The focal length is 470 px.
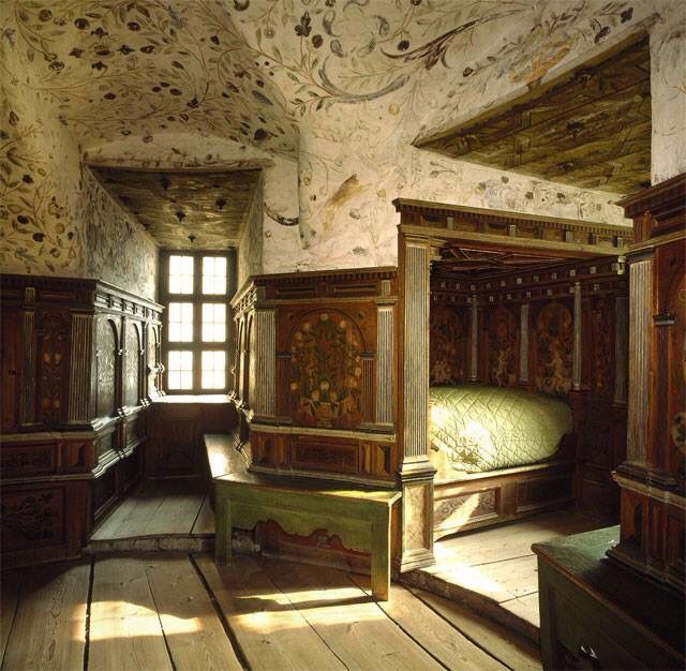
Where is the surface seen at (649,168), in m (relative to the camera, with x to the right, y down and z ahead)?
(2.42, -1.32, 3.73)

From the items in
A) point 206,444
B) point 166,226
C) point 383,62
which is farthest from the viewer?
point 166,226

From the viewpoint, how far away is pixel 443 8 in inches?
111

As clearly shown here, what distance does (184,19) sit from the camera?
118 inches

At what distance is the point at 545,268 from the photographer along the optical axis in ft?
18.0

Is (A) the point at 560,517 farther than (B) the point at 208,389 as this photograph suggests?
No

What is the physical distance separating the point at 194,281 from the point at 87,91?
12.4 feet

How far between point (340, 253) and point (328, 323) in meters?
0.55

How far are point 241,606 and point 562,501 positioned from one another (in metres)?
3.18

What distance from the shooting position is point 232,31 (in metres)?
3.02

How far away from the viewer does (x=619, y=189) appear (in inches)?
162

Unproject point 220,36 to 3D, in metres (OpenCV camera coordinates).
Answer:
(-0.81, -1.96, 3.11)

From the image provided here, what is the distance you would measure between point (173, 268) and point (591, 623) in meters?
6.82

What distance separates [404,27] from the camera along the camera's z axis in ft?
9.64

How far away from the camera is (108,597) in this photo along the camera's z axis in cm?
317

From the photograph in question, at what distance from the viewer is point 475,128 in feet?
10.3

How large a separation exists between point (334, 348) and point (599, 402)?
2916 millimetres

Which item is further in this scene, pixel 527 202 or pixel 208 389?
pixel 208 389

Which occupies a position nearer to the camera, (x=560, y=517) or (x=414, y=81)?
(x=414, y=81)

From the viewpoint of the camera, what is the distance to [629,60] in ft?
7.59

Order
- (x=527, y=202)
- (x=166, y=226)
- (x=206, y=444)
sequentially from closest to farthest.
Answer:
(x=527, y=202), (x=206, y=444), (x=166, y=226)

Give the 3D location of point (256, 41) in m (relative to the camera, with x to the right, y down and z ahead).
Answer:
(-0.55, -1.89, 3.04)

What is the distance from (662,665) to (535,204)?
10.4 feet
